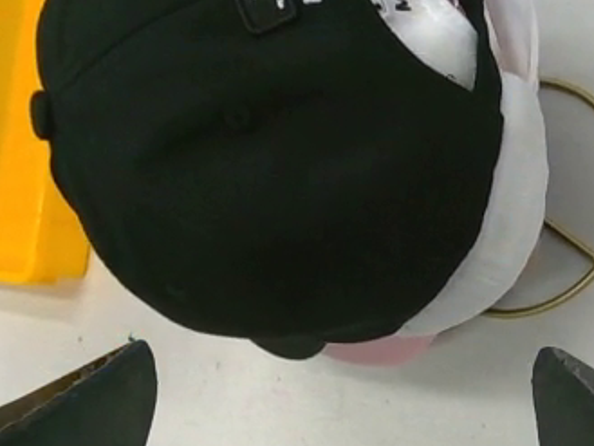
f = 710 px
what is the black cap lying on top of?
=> it's lying on top of a white cap and something pink.
Estimate the distance from the camera to point <237, 83>. Reply in plain English.
=> Its depth is about 215 mm.
distance camera point <367, 167>
Reply in plain English.
=> It's roughly 218 mm from the lens.
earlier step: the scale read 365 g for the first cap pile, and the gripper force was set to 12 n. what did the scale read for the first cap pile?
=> 365 g
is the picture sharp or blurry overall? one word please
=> blurry
Is the distance from the camera to point <475, 432> greater than the distance to the white cap @ <519, 147>? True or false?
=> True.
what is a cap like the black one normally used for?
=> wearing on your head
